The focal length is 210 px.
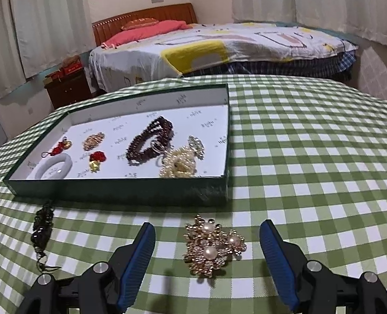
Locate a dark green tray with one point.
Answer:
(117, 191)

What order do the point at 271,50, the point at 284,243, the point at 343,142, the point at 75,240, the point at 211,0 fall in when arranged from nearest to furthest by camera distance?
the point at 284,243, the point at 75,240, the point at 343,142, the point at 271,50, the point at 211,0

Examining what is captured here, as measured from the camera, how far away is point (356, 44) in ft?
3.271

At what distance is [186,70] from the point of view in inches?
23.18

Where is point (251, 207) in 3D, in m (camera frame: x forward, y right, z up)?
(0.167, 0.049, -0.043)

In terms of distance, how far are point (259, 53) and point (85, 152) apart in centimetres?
69.4

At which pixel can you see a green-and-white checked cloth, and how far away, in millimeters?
(331,179), 174 millimeters

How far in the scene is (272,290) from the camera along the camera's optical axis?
109 mm

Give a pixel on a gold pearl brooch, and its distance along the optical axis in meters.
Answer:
(212, 247), 0.127 meters

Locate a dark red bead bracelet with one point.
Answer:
[150, 140]

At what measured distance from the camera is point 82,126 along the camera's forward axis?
37.7cm

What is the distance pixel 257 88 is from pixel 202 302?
0.352 meters

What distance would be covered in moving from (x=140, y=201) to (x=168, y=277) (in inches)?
3.03

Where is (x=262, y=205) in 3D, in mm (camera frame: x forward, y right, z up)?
(167, 59, -41)

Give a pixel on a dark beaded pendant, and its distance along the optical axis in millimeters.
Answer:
(42, 230), 166 millimeters

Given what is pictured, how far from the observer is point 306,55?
0.820 meters

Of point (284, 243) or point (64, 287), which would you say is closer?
point (64, 287)

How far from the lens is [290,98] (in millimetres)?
330

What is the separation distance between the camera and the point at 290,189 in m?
0.175

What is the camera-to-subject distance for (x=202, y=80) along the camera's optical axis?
1.716 ft

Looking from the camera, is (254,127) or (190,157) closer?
(190,157)

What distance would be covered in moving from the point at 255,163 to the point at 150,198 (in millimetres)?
111
